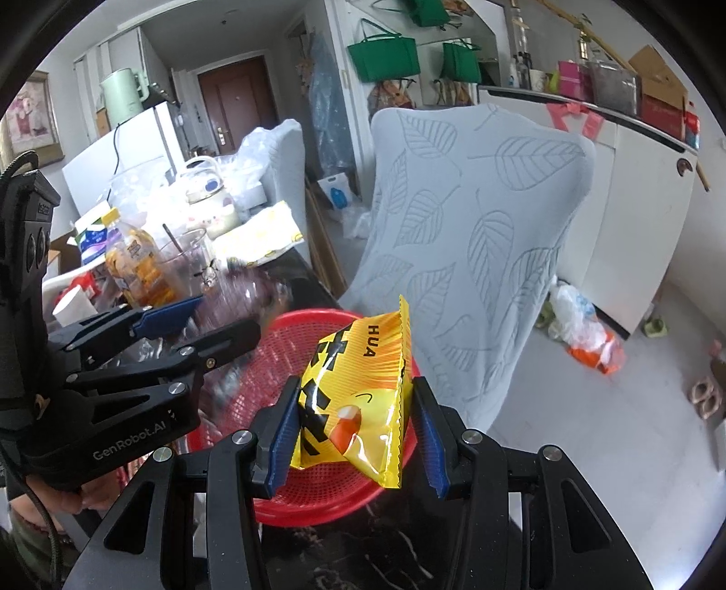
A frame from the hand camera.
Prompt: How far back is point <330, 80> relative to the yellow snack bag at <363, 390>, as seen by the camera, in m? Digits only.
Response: 1.386

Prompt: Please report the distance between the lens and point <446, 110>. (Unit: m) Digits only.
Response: 0.399

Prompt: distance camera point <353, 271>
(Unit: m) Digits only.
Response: 1.608

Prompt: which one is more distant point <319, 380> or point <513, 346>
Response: point <513, 346>

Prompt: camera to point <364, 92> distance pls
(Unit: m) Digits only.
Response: 1.442

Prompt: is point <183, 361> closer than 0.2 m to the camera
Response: Yes.

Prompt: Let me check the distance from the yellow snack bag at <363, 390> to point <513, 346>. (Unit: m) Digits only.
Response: 0.360

